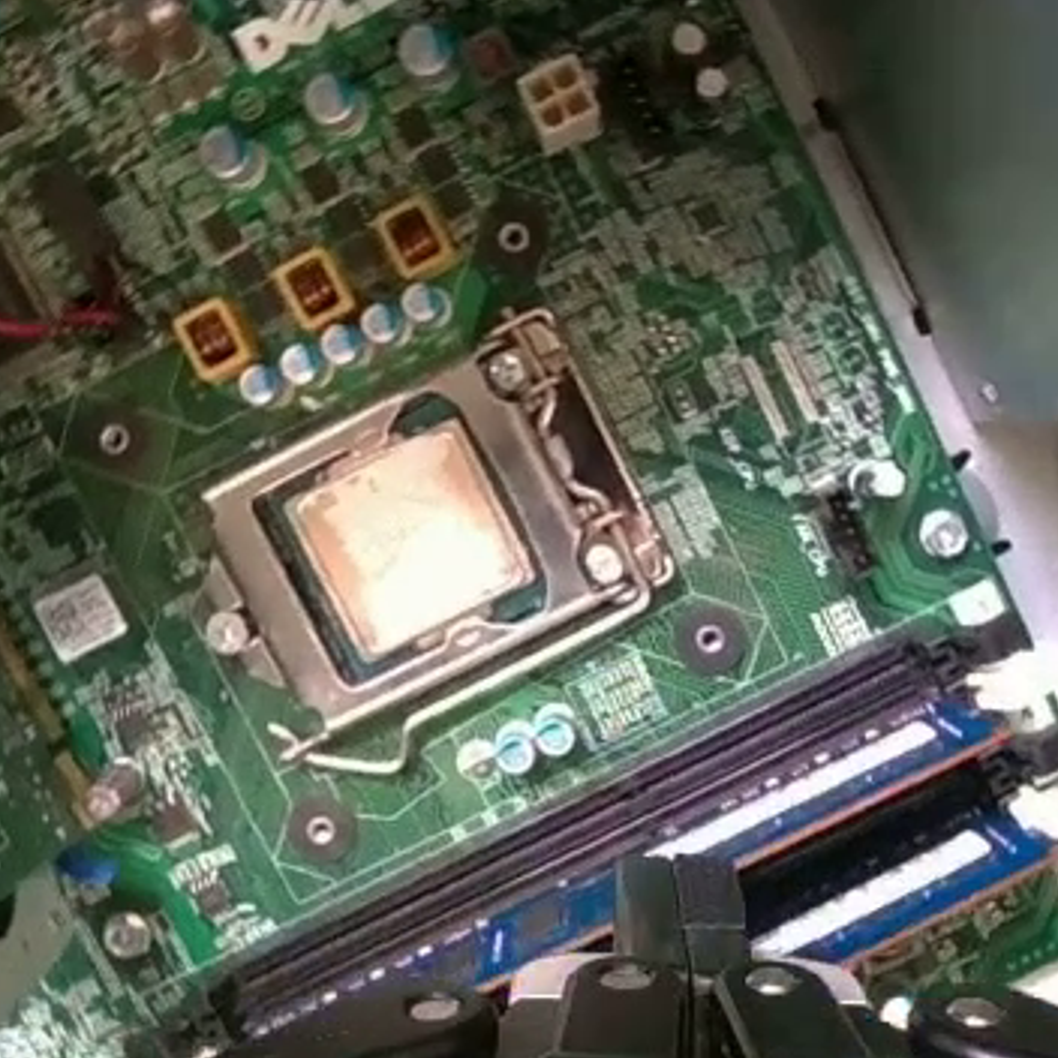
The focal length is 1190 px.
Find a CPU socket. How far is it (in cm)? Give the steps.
Location: (452, 536)
Endpoints: (244, 661), (620, 452)
Size in pixels = √((620 - 244)² + (661 - 452)²) = 430 px
Physical size ≈ 7.2 cm
Distance from the camera = focal length × physical size / size in pixels = 1190 × 7.2 / 430 = 19.9 cm
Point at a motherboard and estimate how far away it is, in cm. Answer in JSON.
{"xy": [314, 476], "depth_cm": 19.6}
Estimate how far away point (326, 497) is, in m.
0.20
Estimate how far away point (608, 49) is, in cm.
19.4
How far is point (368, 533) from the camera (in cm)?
19.6
